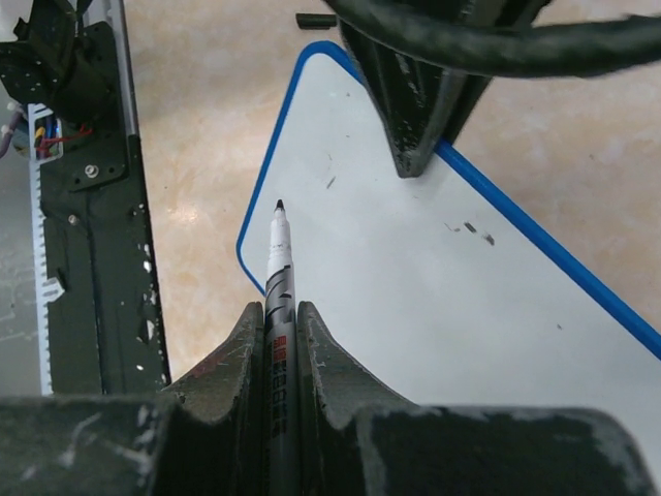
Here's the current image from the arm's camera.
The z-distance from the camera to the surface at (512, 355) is 0.220 metres.
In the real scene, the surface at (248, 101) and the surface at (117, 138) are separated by 0.144 metres, point to point.
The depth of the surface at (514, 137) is 0.398 metres.
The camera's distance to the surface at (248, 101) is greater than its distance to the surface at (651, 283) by 0.091 metres.
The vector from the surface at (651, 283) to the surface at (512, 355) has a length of 0.209 metres.
